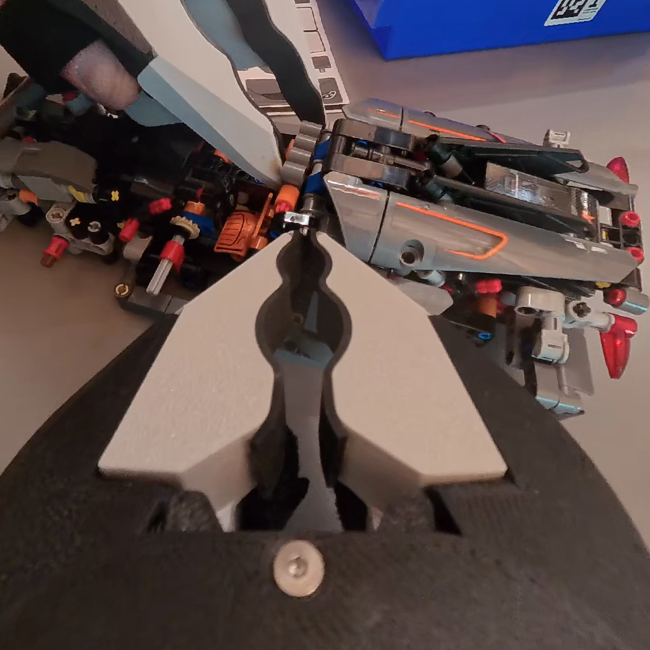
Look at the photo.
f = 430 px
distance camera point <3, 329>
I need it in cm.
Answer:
The camera is 16.8 centimeters from point <3, 329>.
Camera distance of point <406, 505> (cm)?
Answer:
Depth: 6.3 centimeters.
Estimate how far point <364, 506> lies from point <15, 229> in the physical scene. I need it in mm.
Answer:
They're about 191 millimeters apart.
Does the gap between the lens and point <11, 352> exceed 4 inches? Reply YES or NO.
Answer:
YES
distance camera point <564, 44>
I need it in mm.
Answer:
297 millimeters.
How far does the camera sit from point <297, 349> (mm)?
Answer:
The depth is 166 millimeters.
